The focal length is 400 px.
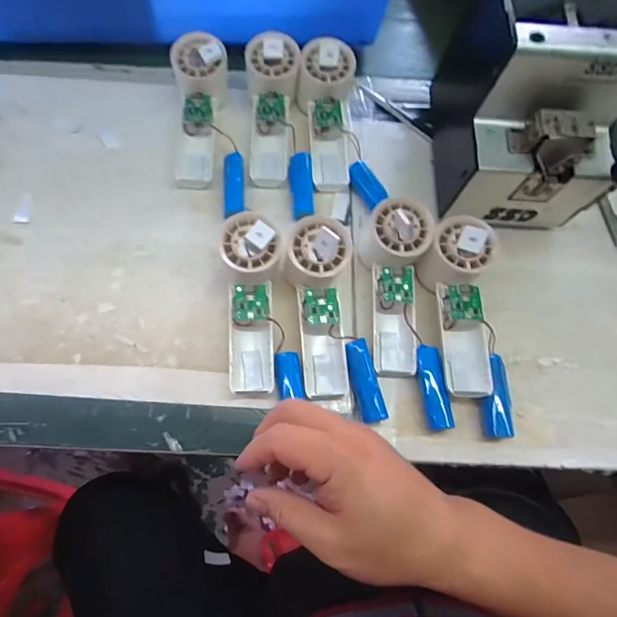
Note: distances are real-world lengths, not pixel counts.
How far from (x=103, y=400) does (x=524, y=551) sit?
326mm

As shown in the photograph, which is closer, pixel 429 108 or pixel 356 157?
pixel 356 157

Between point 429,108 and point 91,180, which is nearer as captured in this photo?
point 91,180

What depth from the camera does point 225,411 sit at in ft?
1.125

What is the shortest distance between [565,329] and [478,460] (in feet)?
0.505

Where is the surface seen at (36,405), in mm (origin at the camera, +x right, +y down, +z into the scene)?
(-243, 86, 325)

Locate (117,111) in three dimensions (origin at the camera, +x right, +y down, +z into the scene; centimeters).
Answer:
(-22.2, -22.4, 45.8)

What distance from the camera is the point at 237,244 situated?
355 millimetres

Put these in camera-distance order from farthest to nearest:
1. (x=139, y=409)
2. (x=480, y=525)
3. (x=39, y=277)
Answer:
(x=39, y=277), (x=139, y=409), (x=480, y=525)

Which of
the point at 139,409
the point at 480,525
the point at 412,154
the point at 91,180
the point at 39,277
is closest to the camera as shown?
the point at 480,525

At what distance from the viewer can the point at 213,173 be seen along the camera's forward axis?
42.7cm

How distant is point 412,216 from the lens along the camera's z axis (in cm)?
38.3

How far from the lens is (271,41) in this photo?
44.2 cm

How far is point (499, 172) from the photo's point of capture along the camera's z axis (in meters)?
0.380

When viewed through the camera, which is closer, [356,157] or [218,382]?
[218,382]

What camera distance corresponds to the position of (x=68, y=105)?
45.4 cm

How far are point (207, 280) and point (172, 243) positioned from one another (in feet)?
0.189

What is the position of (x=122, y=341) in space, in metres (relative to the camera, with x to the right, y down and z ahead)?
(-0.175, 0.031, 0.355)

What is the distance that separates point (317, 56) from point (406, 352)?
319 millimetres

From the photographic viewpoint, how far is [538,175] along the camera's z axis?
0.387 m

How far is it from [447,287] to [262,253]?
16.7cm

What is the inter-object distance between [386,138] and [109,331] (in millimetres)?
371

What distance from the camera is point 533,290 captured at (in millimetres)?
419
